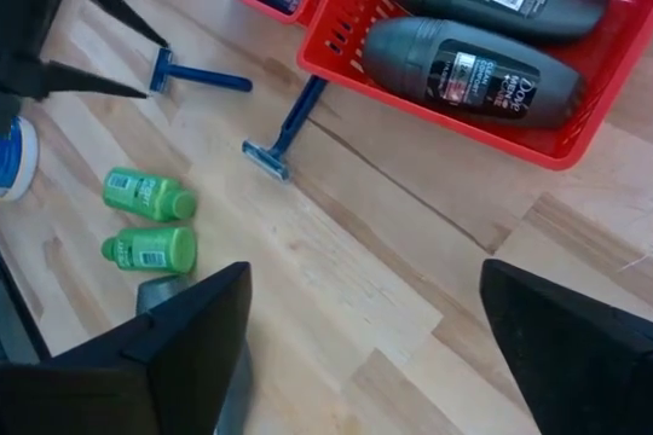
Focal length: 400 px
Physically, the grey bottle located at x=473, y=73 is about 4 inches in length.
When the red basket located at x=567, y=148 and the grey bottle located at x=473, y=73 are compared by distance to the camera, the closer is the red basket.
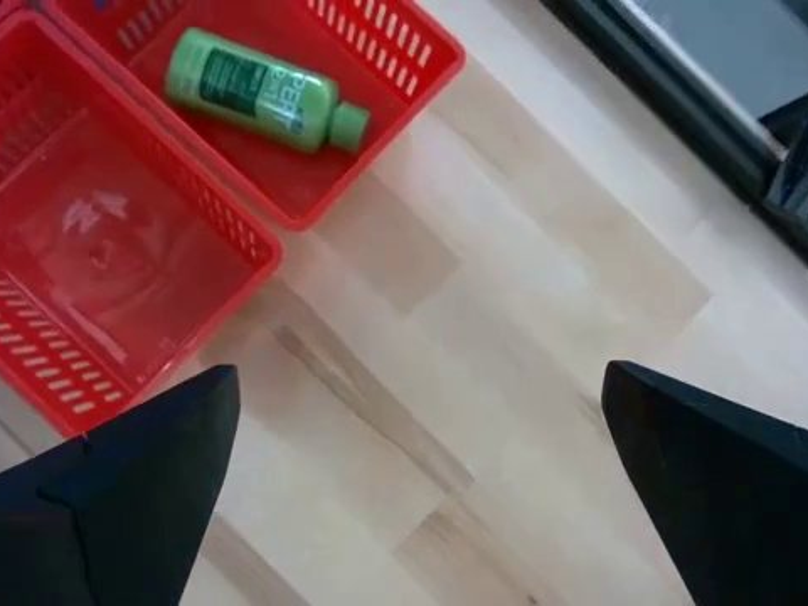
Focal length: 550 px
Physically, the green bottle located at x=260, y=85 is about 4 inches in length.
